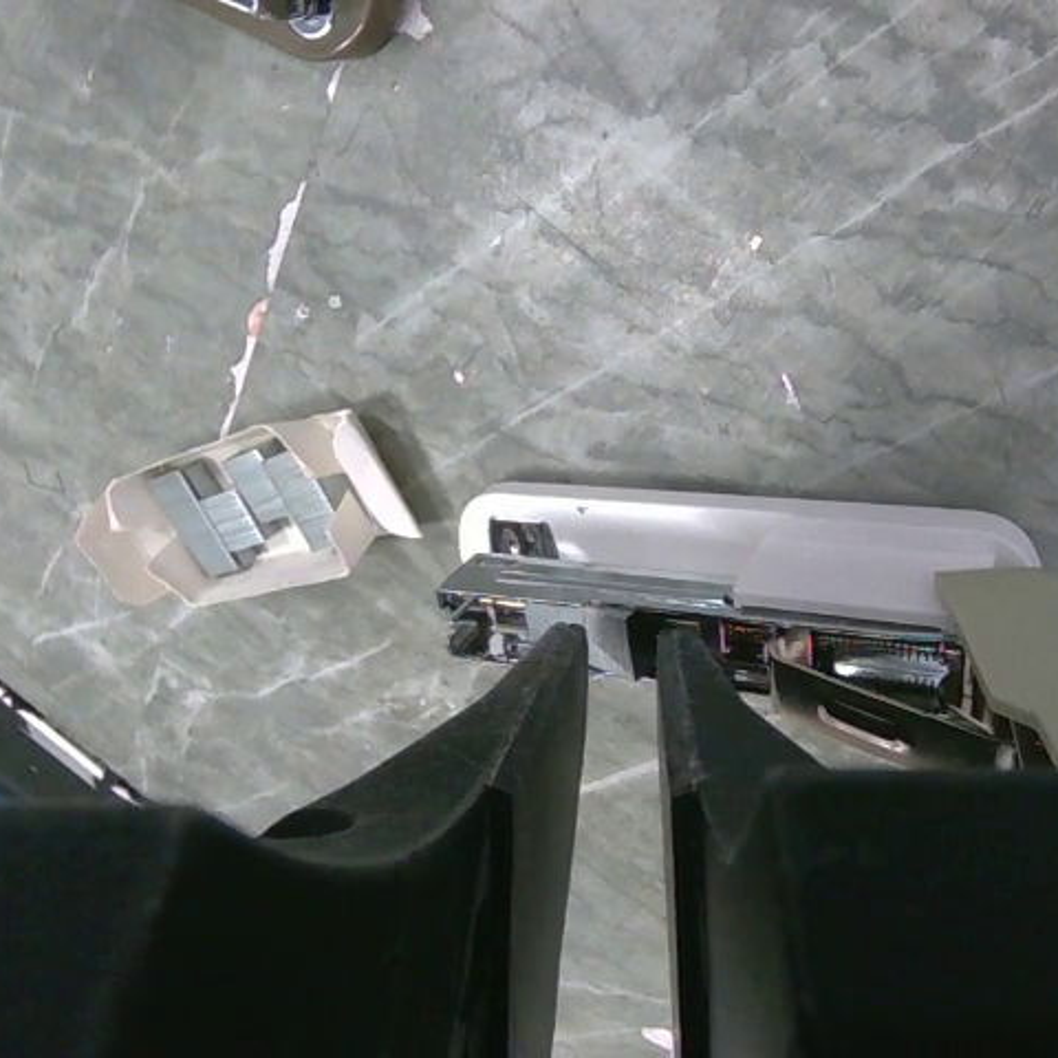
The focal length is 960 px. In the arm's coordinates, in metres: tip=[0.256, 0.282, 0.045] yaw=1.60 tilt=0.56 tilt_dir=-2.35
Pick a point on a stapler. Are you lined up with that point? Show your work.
Stapler: at (884, 616)
Where the gripper would land: (638, 625)
Gap right in the picture: about 0.038 m
Gap up in the picture: about 0.010 m
Picture right, in the arm's axes = (cos(yaw), sin(yaw)) = (cos(1.60), sin(1.60)) = (-0.029, 1.000)
Picture up, in the arm's axes = (-sin(yaw), cos(yaw)) = (-1.000, -0.029)
Move = gap right * picture right + gap up * picture up = 0.038 * (-0.029, 1.000) + 0.010 * (-1.000, -0.029) = (-0.011, 0.038) m
Target = tip + move = (0.256, 0.282) + (-0.011, 0.038) = (0.245, 0.320) m
Length of the move = sqrt((-0.011)^2 + 0.038^2) = 0.040 m
Lined up (within 0.02 m)? 0.040 >= 0.02, so no
